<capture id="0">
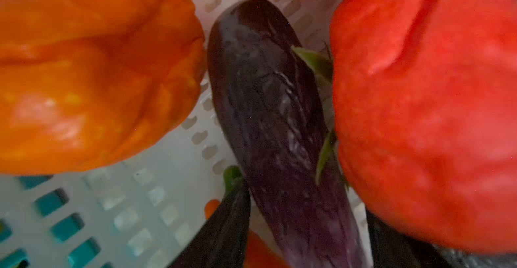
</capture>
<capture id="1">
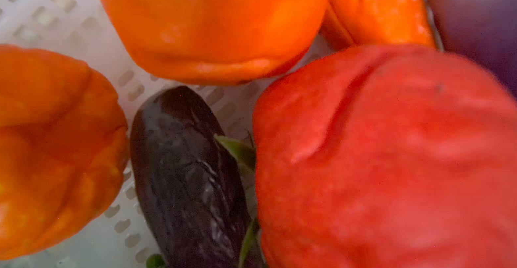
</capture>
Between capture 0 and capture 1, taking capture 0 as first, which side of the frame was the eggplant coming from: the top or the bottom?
the top
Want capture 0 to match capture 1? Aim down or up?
up
